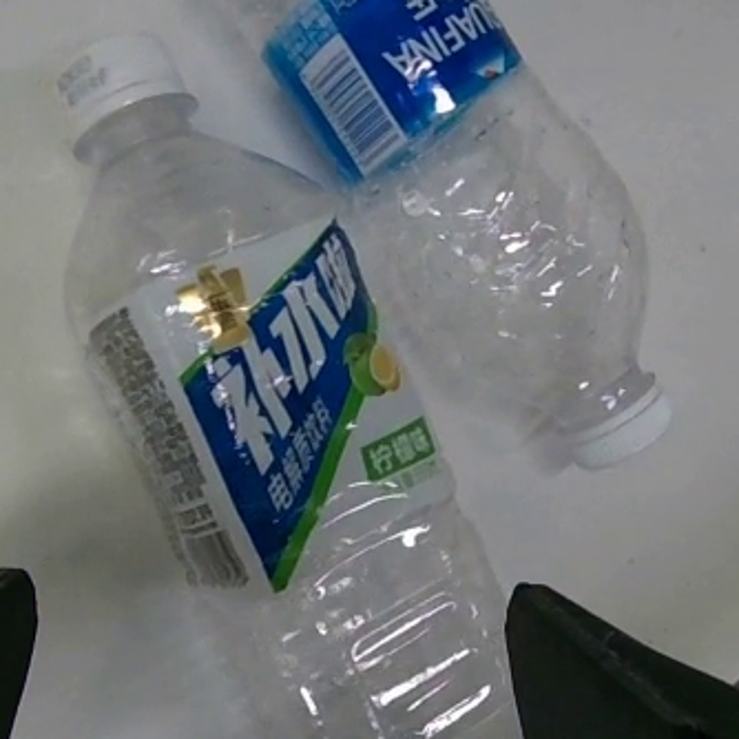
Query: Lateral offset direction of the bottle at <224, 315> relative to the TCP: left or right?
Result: From what I can see, left.
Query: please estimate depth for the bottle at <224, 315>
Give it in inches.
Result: The camera is 7.2 inches from the bottle at <224, 315>.
